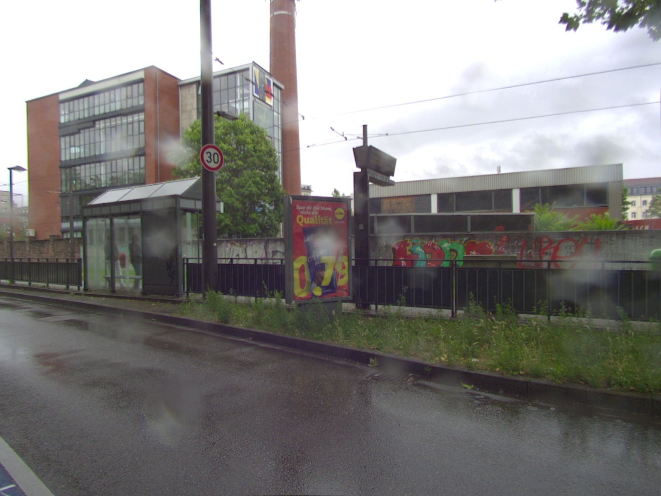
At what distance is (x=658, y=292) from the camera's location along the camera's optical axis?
20.4 ft

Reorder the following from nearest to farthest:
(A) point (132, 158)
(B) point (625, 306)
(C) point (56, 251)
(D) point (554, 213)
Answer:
1. (B) point (625, 306)
2. (D) point (554, 213)
3. (C) point (56, 251)
4. (A) point (132, 158)

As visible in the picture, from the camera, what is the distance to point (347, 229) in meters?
7.67

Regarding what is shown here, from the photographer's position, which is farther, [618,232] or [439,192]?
[439,192]

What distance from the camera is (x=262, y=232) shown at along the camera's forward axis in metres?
33.8

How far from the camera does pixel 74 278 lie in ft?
40.8

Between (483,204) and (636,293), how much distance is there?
55.5 feet

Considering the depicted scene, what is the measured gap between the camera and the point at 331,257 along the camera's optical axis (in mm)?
7509

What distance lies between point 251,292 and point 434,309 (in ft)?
12.9

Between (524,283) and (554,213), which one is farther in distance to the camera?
(554,213)

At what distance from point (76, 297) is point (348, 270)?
29.5 feet

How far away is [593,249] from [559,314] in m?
11.3

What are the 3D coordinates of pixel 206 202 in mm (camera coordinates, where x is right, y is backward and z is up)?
(-3449, -11201, 1215)

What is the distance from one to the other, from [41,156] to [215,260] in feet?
112

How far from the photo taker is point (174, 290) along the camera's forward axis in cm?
1033

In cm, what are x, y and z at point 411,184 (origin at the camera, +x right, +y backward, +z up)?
(455, -2381, 349)

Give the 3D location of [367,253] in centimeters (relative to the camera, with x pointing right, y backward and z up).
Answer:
(71, -812, -11)

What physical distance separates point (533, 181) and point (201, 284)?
18272 millimetres

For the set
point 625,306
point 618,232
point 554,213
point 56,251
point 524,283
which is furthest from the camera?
point 56,251

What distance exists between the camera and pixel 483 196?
22.6m

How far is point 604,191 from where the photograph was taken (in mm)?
22727

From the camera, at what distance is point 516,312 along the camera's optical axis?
628 centimetres

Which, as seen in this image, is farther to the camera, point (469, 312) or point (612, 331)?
point (469, 312)
